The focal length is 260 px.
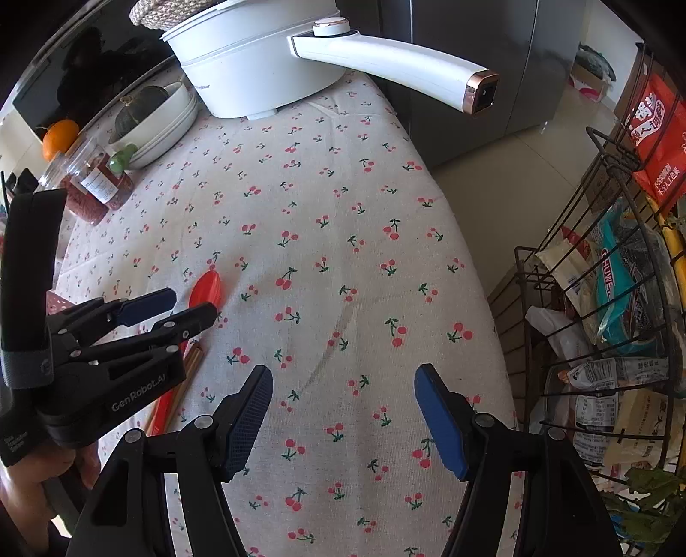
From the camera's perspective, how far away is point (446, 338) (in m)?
0.154

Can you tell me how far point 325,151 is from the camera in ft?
0.753

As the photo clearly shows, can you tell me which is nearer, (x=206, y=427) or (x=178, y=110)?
(x=206, y=427)

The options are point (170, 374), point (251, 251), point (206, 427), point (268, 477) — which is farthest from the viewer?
point (251, 251)

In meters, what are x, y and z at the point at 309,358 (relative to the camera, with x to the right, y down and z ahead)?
(-0.023, 0.037, 0.165)

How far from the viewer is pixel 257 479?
0.140m

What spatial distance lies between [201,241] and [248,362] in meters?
0.127

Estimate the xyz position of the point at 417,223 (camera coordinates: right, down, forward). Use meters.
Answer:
(0.054, -0.058, 0.187)

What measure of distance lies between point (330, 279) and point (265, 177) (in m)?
0.133

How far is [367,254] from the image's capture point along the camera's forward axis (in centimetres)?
18.5

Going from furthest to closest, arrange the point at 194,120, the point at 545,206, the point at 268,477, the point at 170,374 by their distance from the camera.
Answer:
the point at 545,206 → the point at 194,120 → the point at 268,477 → the point at 170,374

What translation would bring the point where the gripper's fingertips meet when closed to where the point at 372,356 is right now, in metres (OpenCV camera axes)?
(0.016, -0.003, 0.030)

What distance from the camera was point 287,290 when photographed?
0.184 metres

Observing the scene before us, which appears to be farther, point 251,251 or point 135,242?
point 135,242

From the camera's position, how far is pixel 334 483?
0.133 metres

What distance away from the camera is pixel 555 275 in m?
0.197

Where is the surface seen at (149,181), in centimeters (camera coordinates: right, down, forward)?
(-27.4, -16.8, 26.8)

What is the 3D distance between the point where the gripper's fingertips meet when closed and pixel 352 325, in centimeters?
4.5

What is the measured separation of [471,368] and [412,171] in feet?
0.554

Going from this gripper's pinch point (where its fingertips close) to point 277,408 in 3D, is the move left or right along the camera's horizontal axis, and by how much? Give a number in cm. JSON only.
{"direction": "left", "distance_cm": 4.5}

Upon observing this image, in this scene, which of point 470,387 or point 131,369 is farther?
point 470,387

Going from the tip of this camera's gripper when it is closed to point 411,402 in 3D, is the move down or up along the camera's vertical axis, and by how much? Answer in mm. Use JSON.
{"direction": "down", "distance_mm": 23}

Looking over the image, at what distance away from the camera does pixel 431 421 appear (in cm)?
9.3

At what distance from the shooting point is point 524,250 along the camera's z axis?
27.4 centimetres

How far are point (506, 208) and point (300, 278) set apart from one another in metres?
0.584

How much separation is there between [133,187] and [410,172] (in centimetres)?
38.3

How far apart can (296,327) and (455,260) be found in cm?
11.9
